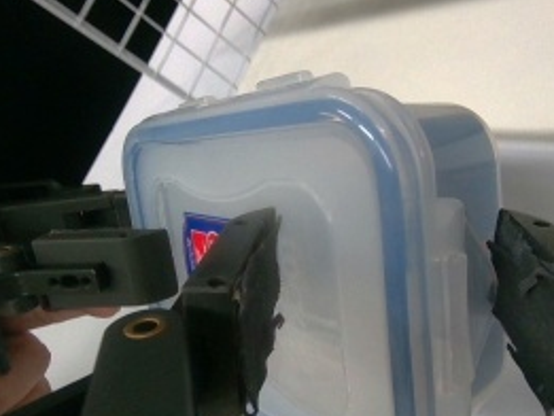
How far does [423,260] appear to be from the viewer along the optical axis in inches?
2.89

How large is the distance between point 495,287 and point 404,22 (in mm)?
202

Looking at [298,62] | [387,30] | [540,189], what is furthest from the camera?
[298,62]

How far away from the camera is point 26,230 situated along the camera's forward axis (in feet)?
0.66

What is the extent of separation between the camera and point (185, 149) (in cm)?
14.7

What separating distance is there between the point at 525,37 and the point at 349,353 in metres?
0.18

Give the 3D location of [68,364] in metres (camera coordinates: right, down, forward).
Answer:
(-0.167, 0.127, 0.394)

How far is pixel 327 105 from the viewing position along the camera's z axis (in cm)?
8.3

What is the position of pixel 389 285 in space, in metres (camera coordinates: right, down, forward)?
(0.019, 0.013, 0.077)

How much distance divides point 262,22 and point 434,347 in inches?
14.66

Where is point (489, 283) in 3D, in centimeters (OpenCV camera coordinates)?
(4.7, 1.7, 9.7)

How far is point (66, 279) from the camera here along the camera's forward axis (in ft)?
0.49

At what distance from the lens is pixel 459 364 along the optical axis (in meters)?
0.08

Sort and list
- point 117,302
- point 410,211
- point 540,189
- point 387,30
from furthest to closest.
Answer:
point 387,30 > point 540,189 > point 117,302 > point 410,211

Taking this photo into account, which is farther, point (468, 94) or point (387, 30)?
point (387, 30)

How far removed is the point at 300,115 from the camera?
8.9 centimetres

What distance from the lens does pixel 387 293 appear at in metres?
0.08

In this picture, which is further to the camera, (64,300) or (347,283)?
(64,300)

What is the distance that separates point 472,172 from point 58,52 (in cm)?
76.0

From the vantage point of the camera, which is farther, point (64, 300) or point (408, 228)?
point (64, 300)

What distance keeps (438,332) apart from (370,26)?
23.9 centimetres

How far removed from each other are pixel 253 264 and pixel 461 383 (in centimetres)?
4.5

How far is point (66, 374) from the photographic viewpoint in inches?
15.32
